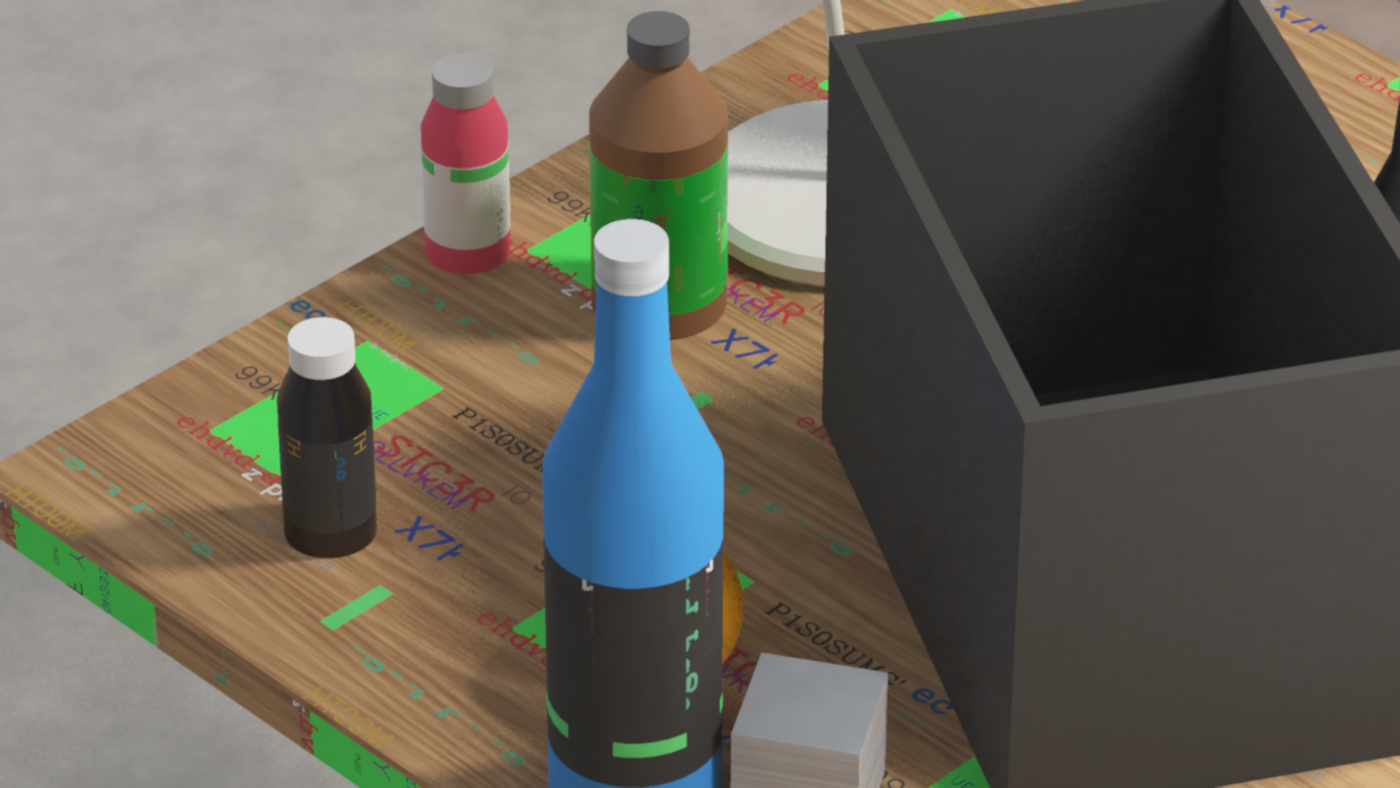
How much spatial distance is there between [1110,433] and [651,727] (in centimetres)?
23.6

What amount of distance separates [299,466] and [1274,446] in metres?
0.47

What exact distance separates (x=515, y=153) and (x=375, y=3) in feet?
0.78

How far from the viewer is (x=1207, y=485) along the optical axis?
90.77 inches

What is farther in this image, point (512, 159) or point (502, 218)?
point (512, 159)

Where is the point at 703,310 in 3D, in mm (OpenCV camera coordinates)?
(2, -41, 2674)

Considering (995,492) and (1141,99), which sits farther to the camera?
(1141,99)

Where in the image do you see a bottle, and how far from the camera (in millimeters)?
[326,443], 2499 millimeters

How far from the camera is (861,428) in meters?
2.55

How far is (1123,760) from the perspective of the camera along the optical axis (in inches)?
94.01

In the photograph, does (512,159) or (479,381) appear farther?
(512,159)

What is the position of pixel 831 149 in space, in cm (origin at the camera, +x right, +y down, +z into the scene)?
(6.1, -11.3, 252.0)

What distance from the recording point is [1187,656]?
2361mm

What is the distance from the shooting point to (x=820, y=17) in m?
2.91

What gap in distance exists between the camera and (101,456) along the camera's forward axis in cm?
260.1

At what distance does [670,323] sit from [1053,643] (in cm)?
39.7

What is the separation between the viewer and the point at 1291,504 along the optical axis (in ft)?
7.62

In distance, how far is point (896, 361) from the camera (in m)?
2.46
